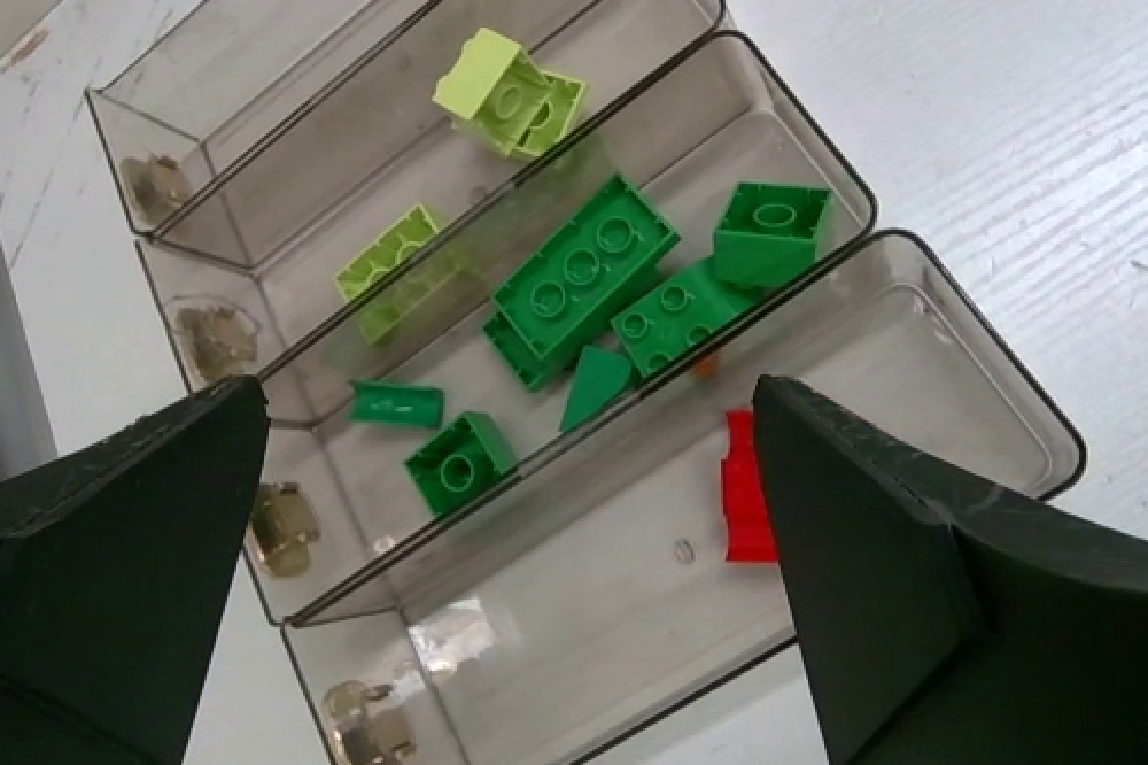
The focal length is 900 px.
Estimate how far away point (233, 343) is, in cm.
35.7
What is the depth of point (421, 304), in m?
0.32
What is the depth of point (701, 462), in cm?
30.5
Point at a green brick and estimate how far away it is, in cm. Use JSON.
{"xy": [467, 458], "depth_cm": 31.7}
